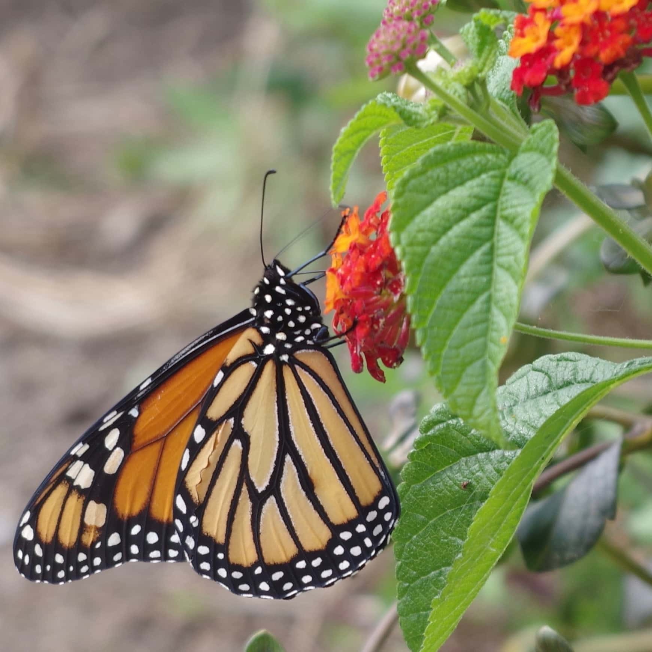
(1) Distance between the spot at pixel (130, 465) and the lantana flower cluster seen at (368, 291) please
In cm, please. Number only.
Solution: 7.1
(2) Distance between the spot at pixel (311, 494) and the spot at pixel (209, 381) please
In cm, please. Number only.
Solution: 2.7
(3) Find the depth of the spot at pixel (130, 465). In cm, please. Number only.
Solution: 21.9
